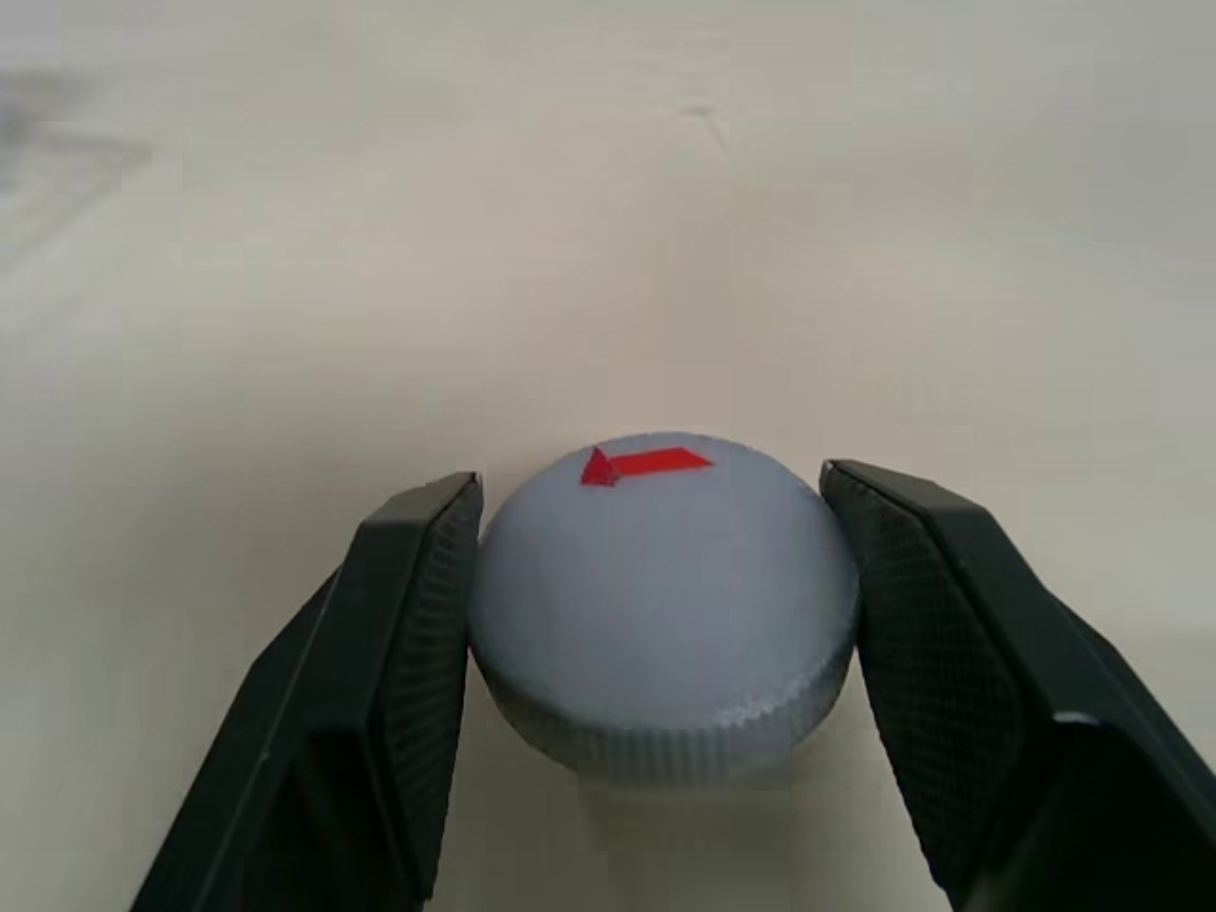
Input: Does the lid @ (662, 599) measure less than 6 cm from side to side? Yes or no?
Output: Yes
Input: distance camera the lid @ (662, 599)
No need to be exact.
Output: 8 cm
